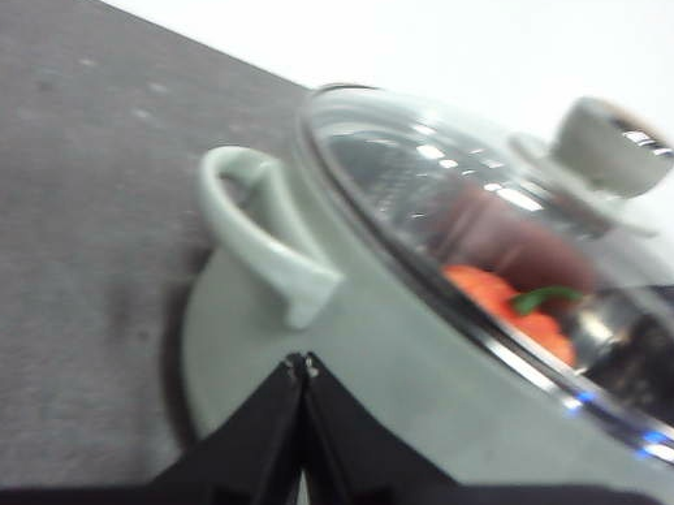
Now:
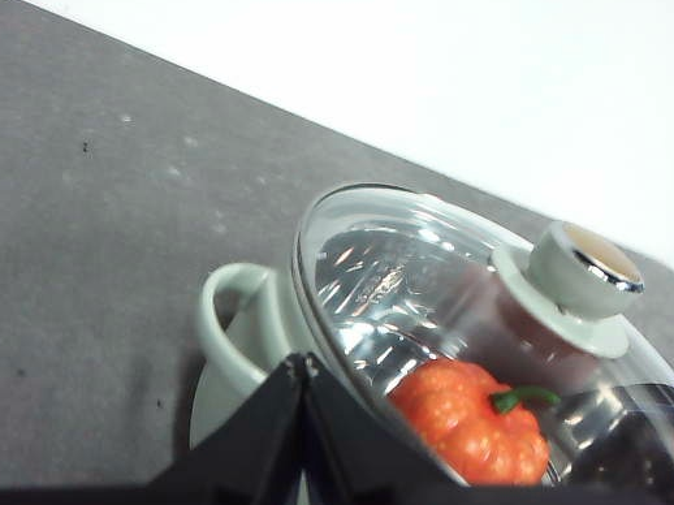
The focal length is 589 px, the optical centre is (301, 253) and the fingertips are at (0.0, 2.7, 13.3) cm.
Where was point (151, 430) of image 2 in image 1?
[136, 361]
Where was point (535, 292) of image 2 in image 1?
[565, 170]
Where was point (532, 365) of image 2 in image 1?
[555, 260]
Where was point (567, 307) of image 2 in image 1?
[600, 183]
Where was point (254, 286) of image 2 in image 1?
[256, 173]
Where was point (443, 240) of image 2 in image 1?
[443, 155]
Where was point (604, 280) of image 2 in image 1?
[642, 146]
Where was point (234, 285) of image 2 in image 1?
[236, 169]
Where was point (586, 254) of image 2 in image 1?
[620, 122]
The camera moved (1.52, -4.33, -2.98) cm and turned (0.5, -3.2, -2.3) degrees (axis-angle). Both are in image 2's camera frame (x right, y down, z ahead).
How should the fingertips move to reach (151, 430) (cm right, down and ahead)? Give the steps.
Same point in image 1: (136, 361)
Lens distortion: small
With the camera's turn undone = (136, 361) rotated by (-0.5, 3.2, 2.3) degrees = (167, 359)
Disparity in y = 359 - 430 = -71 px
Pixels from centre = 359 - 253 = 106 px
Depth = (focal length * move down - pixels from centre * move ahead) / disparity = (589 * (-4.33) - 106 * (-2.98)) / (-71) = (-2550.37 - (-315.88)) / (-71) = -2234.49 / (-71) = 31.5 cm
Right of the camera = (x - centre x) * depth / focal length = (151 - 301) * 31.5 / 589 = -8.0 cm
Down from the camera = (y - centre y) * depth / focal length = (430 - 253) * 31.5 / 589 = 9.5 cm
From the fingertips = (right, down, depth) - fingertips = (-8.0, 9.5, 31.5) - (0.0, 2.7, 13.3) = (-8.0, 6.8, 18.2) cm
Would closing now pinch that exact spot? no
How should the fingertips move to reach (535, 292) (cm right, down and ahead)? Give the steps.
Same point in image 1: (565, 170)
Lens distortion: small
With the camera's turn undone = (565, 170) rotated by (-0.5, 3.2, 2.3) degrees = (608, 185)
Disparity in y = 185 - 292 = -107 px
Pixels from centre = 185 - 253 = -68 px
Depth = (focal length * move down - pixels from centre * move ahead) / disparity = (589 * (-4.33) - (-68) * (-2.98)) / (-107) = (-2550.37 - 202.64) / (-107) = -2753.01 / (-107) = 25.7 cm
Right of the camera = (x - centre x) * depth / focal length = (535 - 301) * 25.7 / 589 = 10.2 cm
Down from the camera = (y - centre y) * depth / focal length = (292 - 253) * 25.7 / 589 = 1.7 cm
From the fingertips = (right, down, depth) - fingertips = (10.2, 1.7, 25.7) - (0.0, 2.7, 13.3) = (10.2, -1.0, 12.4) cm
Would closing now pinch that exact spot? no
